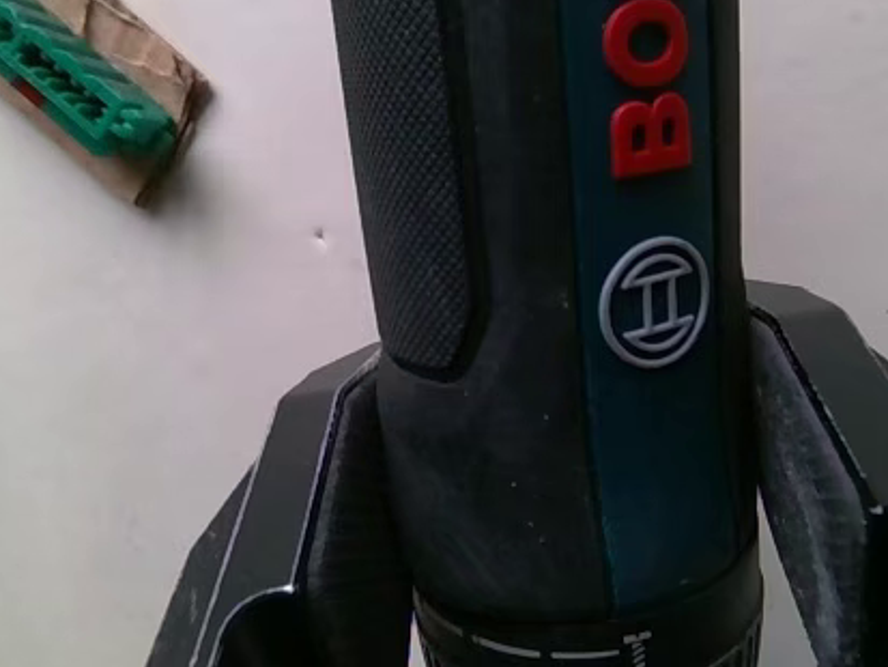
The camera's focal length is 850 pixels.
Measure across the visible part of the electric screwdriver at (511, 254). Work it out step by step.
Actual span ≈ 3.2 cm
Opposite edges: (369, 260), (738, 246)
Span in the image = sqrt((738 - 369)^2 + (260 - 246)^2) = 369 px
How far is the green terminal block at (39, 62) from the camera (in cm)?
14.4
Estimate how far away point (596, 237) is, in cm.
6.7
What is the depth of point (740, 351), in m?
0.08
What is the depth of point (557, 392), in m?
0.07
